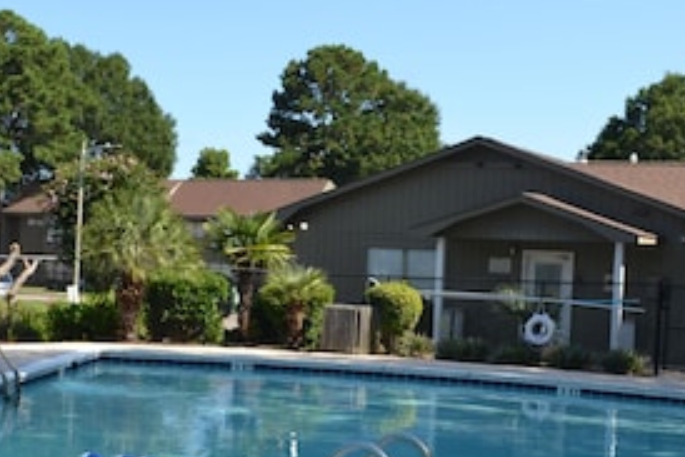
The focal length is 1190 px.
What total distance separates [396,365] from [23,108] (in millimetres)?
37393

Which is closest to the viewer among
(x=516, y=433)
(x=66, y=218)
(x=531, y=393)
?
(x=516, y=433)

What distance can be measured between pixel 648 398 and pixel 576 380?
1.27 metres

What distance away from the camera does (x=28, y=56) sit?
51.7 meters

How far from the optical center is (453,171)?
2424 centimetres

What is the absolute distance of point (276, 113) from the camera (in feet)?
215

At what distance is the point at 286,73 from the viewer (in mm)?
65400

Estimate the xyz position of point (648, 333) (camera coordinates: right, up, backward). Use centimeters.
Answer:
(549, -189, -2148)

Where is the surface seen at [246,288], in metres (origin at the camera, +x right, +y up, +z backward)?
(-1.86, -1.16, -22.85)

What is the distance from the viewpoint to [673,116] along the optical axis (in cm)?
5203

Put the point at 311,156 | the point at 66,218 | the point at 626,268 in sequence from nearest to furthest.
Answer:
the point at 626,268 < the point at 66,218 < the point at 311,156

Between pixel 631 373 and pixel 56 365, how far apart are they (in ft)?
29.7

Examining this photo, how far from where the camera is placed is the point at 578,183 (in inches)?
892

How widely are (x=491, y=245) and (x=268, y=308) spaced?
4.65 metres

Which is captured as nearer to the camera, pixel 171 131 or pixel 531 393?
pixel 531 393

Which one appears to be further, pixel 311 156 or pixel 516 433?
pixel 311 156

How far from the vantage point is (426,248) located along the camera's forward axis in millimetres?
24069

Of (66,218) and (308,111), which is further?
(308,111)

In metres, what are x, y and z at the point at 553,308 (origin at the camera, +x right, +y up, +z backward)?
(3.94, -1.50, -22.28)

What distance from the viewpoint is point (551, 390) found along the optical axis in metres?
17.7

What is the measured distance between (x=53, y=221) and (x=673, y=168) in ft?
102

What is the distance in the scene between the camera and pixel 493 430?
13980mm

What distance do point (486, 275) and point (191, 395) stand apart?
28.8ft
